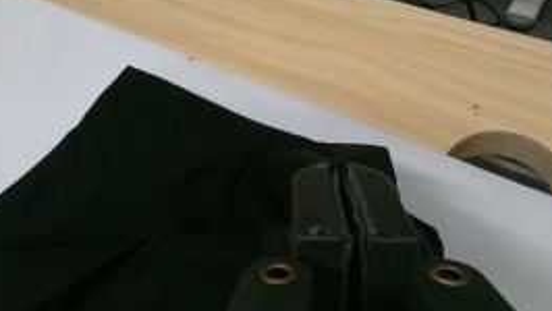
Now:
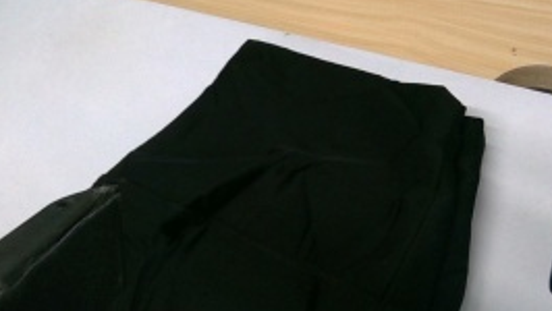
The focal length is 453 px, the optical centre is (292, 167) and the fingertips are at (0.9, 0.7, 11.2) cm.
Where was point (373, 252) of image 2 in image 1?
out of view
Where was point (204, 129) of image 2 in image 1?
[53, 201]
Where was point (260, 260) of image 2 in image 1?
out of view
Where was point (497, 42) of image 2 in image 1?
[455, 94]
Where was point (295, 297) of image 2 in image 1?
out of view
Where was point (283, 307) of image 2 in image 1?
out of view
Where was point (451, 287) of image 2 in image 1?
out of view
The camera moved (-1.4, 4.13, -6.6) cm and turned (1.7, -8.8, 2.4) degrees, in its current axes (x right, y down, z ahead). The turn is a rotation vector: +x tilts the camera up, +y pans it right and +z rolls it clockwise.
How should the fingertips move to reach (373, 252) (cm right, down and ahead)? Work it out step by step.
Match in image 1: out of view, so can't triangulate
Depth ≈ 17.0 cm
Right of the camera = (x - centre x) * depth / focal length = (373 - 292) * 17.0 / 453 = 3.0 cm
Down from the camera = (y - centre y) * depth / focal length = (252 - 167) * 17.0 / 453 = 3.2 cm
Offset = (right, down, depth) - fingertips = (3.0, 3.2, 17.0) - (0.9, 0.7, 11.2) = (2.1, 2.5, 5.8) cm
If I closed now, would that point be between the fingertips? no
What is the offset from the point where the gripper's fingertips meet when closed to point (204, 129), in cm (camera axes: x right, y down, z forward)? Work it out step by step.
Match in image 1: (53, 201)
Lens distortion: small
Corrected for the turn = (53, 201) rotated by (-1.7, 8.8, -2.4) degrees = (137, 220)
Parallax in y = 220 - 129 = 91 px
Pixels from centre = 220 - 167 = 53 px
Depth = (focal length * move down - pixels from centre * move ahead) / parallax = (453 * 4.13 - 53 * (-6.6)) / 91 = (1870.89 - (-349.8)) / 91 = 2220.69 / 91 = 24.4 cm
Right of the camera = (x - centre x) * depth / focal length = (204 - 292) * 24.4 / 453 = -4.7 cm
Down from the camera = (y - centre y) * depth / focal length = (129 - 167) * 24.4 / 453 = -2.0 cm
Offset = (right, down, depth) - fingertips = (-4.7, -2.0, 24.4) - (0.9, 0.7, 11.2) = (-5.6, -2.7, 13.2) cm
If I closed now, would that point be between the fingertips? no
